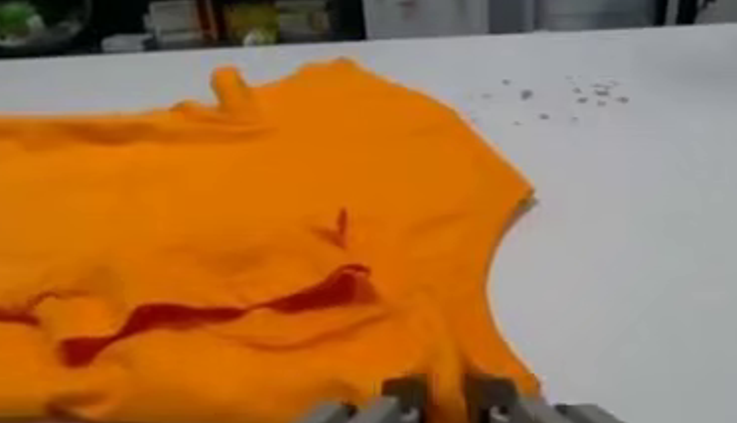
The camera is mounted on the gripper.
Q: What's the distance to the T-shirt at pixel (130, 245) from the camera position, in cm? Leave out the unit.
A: 35.5
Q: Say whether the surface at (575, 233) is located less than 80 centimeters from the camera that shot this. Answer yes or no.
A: Yes
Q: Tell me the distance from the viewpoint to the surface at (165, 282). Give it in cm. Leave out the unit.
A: 31.5
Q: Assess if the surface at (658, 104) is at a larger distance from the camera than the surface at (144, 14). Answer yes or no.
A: No
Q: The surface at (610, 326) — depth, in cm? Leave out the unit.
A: 26.2
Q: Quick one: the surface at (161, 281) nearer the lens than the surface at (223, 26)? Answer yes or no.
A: Yes
